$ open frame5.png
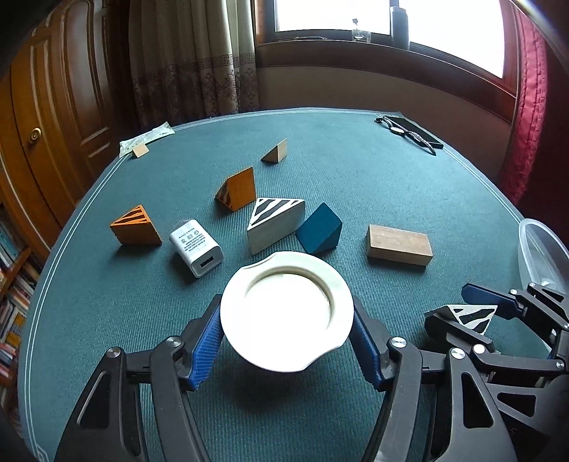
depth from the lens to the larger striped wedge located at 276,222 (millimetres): 173
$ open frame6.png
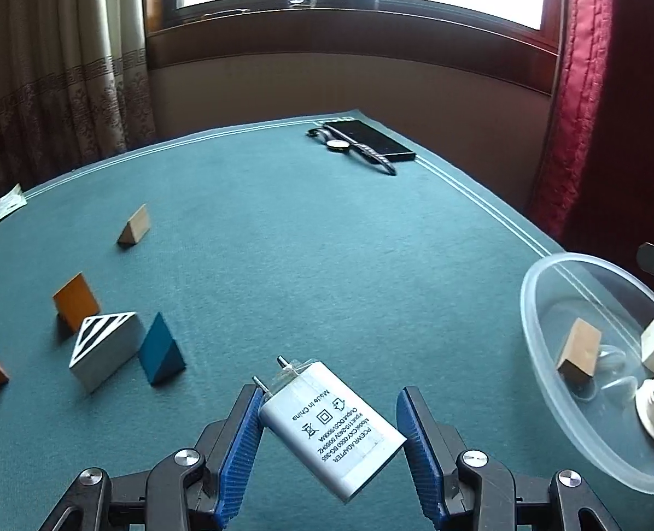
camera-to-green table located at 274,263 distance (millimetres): 269
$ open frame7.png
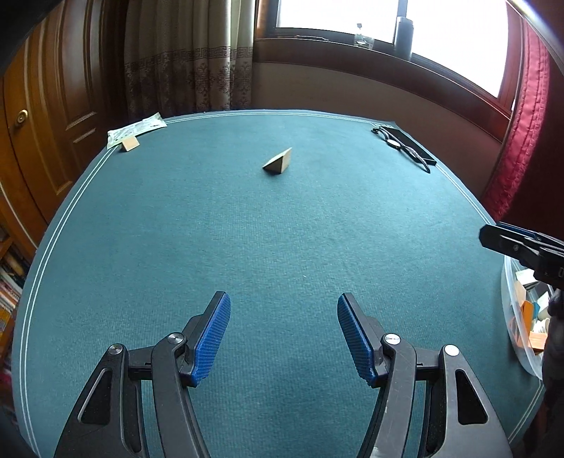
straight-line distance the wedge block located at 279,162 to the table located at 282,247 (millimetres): 125
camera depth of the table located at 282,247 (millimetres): 198
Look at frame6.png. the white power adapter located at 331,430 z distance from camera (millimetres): 95
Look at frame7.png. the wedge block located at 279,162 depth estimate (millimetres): 266
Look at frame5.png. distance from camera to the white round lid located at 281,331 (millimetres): 98
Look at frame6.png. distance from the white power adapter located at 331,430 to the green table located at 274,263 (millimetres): 187
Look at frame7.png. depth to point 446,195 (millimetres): 299
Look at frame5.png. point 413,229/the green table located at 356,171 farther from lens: green table located at 356,171
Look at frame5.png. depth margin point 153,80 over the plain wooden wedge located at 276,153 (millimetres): 366
